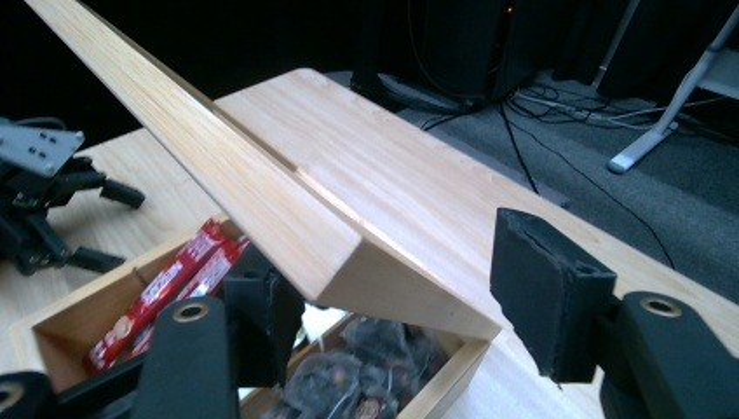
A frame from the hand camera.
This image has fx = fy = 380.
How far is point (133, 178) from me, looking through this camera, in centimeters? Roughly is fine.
Looks like 47 centimeters.

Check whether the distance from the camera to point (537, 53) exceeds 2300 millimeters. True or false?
False

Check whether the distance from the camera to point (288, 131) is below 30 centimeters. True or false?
False

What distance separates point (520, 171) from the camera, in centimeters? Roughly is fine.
Somewhere near 149 centimeters.

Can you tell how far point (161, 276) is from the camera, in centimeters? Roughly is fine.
Its depth is about 29 centimeters.

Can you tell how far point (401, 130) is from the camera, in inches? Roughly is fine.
Roughly 21 inches.

